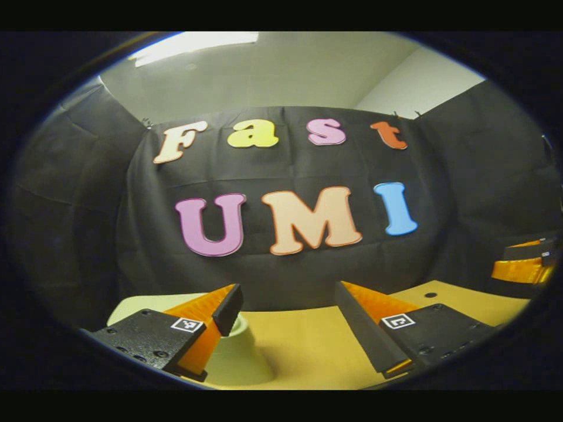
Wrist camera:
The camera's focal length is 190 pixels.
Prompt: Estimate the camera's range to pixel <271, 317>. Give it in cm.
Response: It's 61.8 centimetres away.

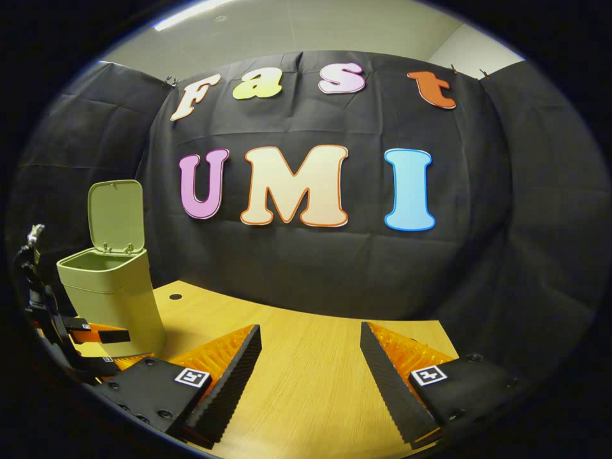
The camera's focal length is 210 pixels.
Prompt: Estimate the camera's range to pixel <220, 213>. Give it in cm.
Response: It's 72.5 centimetres away.

